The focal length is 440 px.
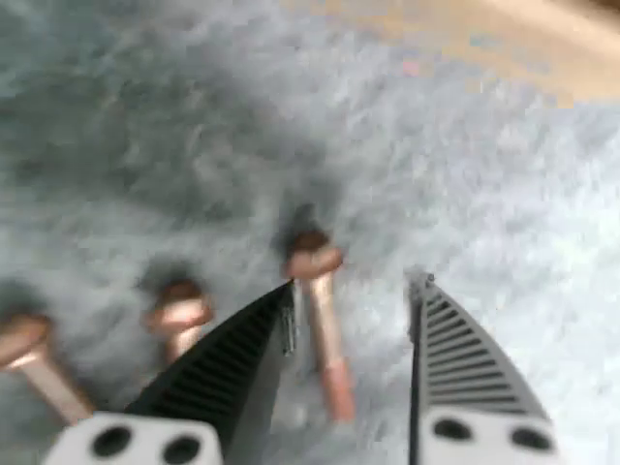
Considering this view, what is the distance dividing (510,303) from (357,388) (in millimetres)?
69

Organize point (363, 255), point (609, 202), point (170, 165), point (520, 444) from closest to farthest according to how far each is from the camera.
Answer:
point (520, 444), point (170, 165), point (363, 255), point (609, 202)

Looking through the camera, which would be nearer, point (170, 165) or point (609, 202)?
point (170, 165)

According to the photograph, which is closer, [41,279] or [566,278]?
[41,279]

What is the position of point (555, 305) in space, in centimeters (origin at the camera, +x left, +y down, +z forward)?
(-10.1, 3.0, 18.0)

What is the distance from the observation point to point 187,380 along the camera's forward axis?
9.1cm

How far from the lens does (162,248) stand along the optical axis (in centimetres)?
12.8

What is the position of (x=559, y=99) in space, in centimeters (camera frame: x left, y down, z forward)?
(-8.7, -4.6, 15.3)

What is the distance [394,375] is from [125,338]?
0.317 ft

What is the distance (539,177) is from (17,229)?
168 mm

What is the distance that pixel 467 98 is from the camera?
14.4 centimetres

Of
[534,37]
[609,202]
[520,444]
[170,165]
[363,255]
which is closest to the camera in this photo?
[520,444]

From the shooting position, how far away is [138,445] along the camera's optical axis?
0.071 m

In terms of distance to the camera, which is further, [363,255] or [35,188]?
[363,255]

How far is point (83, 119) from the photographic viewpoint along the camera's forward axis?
0.114 metres

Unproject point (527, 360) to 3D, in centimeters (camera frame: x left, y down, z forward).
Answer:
(-9.1, 5.4, 18.4)

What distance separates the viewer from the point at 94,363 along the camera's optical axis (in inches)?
5.17

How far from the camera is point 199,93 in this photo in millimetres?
120

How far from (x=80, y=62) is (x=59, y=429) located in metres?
0.107

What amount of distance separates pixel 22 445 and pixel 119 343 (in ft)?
0.141

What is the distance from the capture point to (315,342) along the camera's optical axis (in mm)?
151

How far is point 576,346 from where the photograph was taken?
0.626 ft

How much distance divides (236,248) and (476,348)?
2.88 inches
